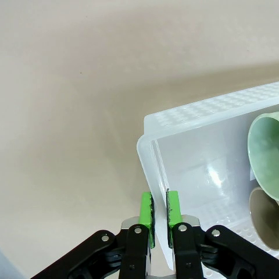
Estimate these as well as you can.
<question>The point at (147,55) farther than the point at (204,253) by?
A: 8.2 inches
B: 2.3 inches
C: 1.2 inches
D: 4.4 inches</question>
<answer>D</answer>
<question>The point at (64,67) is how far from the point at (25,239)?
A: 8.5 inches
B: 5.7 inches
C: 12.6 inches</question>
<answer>C</answer>
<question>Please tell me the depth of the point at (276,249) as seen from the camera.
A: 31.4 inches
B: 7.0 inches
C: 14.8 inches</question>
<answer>B</answer>
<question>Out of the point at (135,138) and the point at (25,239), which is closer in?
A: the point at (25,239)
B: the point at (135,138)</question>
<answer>B</answer>
